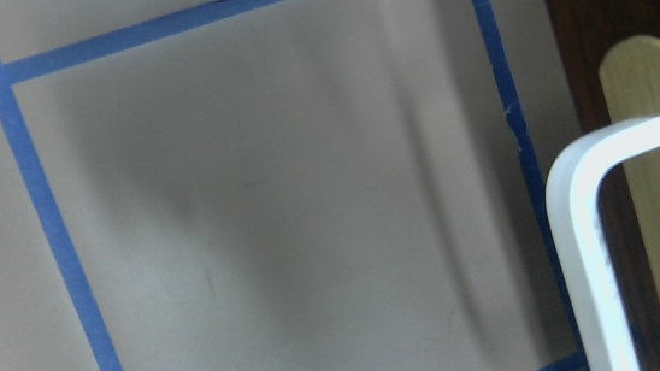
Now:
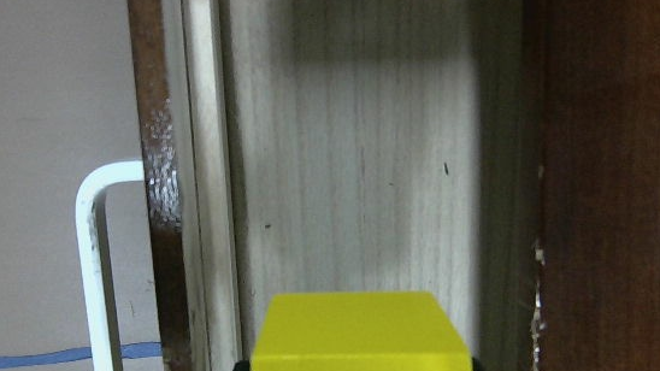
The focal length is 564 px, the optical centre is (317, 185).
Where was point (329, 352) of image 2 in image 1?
out of view
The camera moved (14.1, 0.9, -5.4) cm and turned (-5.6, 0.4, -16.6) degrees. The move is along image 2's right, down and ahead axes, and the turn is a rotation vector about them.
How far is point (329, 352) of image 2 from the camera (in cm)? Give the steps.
Match in image 1: out of view, so can't triangulate
Estimated depth: about 13.2 cm
